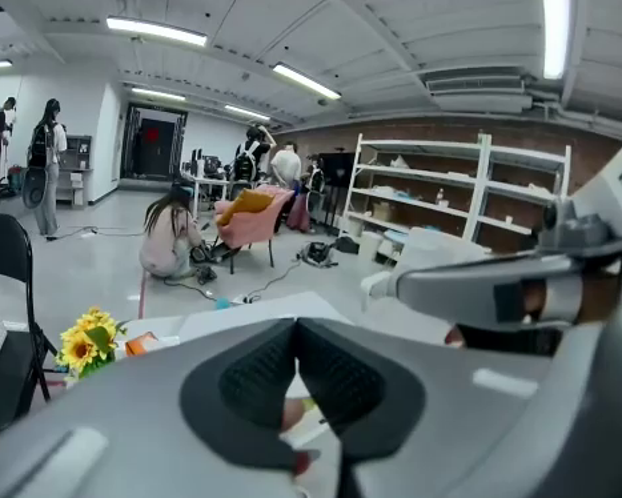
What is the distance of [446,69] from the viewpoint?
5.623 feet

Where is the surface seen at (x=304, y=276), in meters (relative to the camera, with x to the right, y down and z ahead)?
(-0.069, 0.293, 2.152)

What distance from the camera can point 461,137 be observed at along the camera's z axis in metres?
2.421

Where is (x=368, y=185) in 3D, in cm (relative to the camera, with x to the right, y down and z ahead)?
(113.0, -120.7, 372.1)

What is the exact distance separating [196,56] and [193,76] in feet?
3.099

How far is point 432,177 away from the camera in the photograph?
8.491ft

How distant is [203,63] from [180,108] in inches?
108.47

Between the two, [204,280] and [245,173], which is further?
[245,173]

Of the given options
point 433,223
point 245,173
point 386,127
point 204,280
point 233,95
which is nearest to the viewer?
point 204,280

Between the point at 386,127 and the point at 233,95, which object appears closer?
the point at 386,127

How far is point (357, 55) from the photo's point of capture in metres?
1.955

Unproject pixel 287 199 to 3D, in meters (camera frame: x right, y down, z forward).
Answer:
(-0.242, -0.508, 1.986)

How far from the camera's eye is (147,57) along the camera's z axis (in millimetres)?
1859

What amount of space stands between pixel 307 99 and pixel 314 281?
4.018 metres

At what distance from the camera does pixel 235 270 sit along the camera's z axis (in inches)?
75.12

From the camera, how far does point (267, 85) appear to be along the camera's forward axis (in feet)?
10.583

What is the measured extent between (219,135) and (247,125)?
981 mm

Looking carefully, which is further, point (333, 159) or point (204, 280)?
point (333, 159)

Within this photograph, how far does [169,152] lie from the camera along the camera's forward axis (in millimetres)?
4857

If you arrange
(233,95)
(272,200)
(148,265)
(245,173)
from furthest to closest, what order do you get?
(233,95) > (245,173) > (272,200) > (148,265)

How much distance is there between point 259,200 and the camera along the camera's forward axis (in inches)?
69.24

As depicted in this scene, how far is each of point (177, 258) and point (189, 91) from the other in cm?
436.4

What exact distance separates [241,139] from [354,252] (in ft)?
16.881
